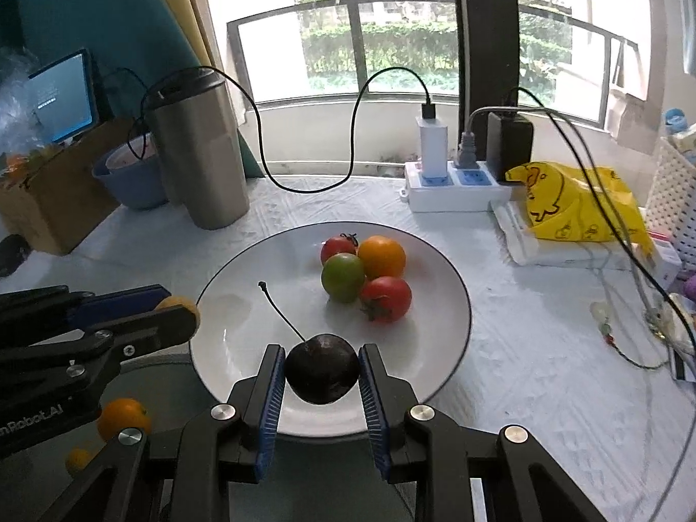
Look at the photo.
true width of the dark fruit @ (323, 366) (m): 0.027
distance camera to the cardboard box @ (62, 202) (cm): 32.3
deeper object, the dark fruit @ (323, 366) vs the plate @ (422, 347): plate
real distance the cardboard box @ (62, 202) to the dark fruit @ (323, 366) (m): 0.440
